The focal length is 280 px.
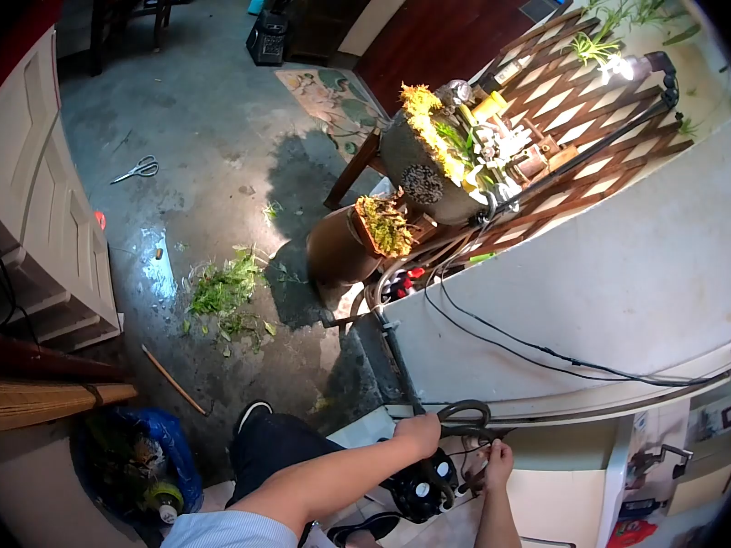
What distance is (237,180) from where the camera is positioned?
0.86m

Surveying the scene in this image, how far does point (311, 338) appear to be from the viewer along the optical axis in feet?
2.65

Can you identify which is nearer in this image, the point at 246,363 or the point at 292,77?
the point at 246,363

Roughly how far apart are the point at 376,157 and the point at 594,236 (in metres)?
0.64

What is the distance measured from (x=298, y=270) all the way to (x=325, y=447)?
58.1 cm

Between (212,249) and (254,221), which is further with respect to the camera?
(254,221)

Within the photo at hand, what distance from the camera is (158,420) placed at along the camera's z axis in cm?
33.7

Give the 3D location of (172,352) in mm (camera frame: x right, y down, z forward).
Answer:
(-503, 204, 586)

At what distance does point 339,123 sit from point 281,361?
109.6 cm

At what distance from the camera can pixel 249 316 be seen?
0.73 meters

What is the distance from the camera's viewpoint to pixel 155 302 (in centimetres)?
60.6

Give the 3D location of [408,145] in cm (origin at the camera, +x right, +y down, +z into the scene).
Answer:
(10.1, -30.1, 60.6)

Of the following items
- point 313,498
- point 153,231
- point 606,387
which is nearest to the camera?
point 313,498

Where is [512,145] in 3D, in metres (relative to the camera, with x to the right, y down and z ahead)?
(0.436, -0.380, 0.689)

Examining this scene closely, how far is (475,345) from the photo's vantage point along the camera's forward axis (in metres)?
0.53

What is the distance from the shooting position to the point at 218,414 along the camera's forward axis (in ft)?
1.98

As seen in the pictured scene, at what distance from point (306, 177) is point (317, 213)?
166 millimetres

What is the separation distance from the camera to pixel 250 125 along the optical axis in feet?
3.15

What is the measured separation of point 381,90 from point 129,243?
1583 millimetres

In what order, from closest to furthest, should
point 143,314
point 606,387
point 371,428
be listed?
point 606,387
point 143,314
point 371,428

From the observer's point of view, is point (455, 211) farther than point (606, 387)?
Yes

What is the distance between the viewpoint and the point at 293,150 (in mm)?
1014

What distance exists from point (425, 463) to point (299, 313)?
544 mm
